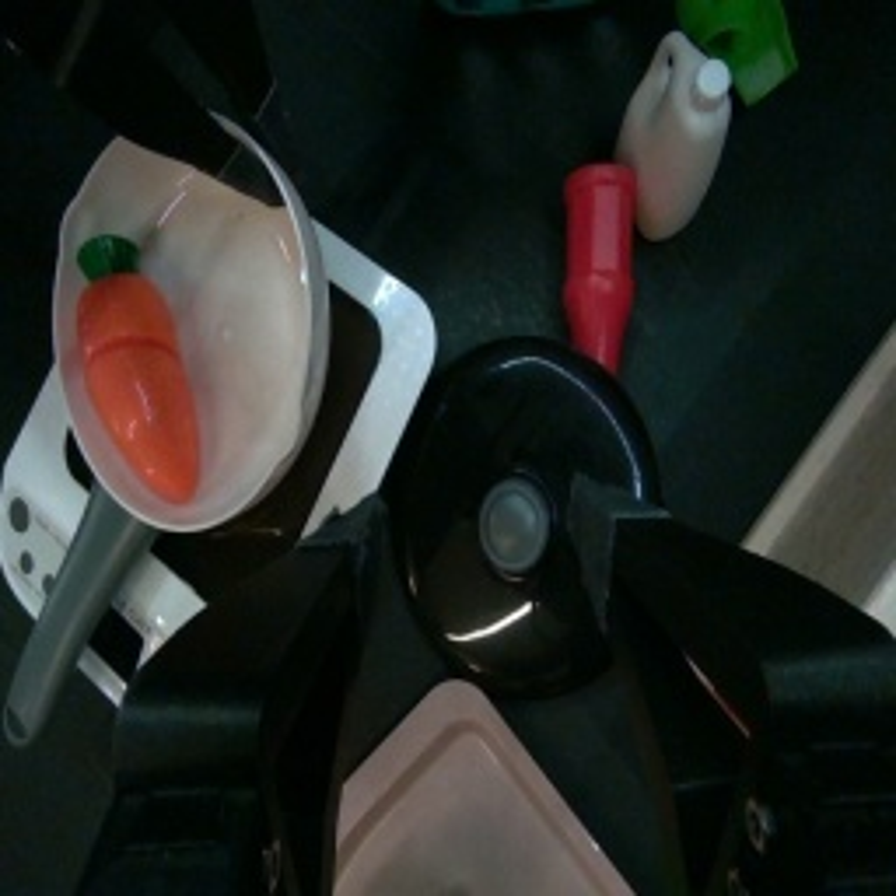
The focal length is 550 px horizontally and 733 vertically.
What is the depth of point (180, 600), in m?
0.235
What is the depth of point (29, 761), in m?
0.273
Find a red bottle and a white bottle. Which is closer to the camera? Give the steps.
Red bottle: at (603, 257), depth ≈ 23.1 cm
White bottle: at (684, 145), depth ≈ 20.9 cm
Comparison: 20.9 < 23.1
Closer: white bottle
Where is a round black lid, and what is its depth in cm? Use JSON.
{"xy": [519, 530], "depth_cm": 21.3}
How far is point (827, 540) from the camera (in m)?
0.201
